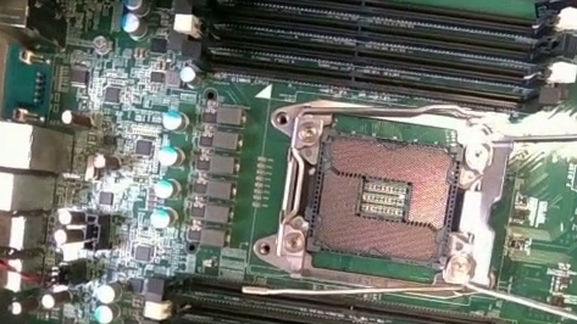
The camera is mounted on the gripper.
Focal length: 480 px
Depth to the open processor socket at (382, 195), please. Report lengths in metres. It's roughly 0.20 metres from the lens.
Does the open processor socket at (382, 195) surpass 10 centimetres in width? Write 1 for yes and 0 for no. 0
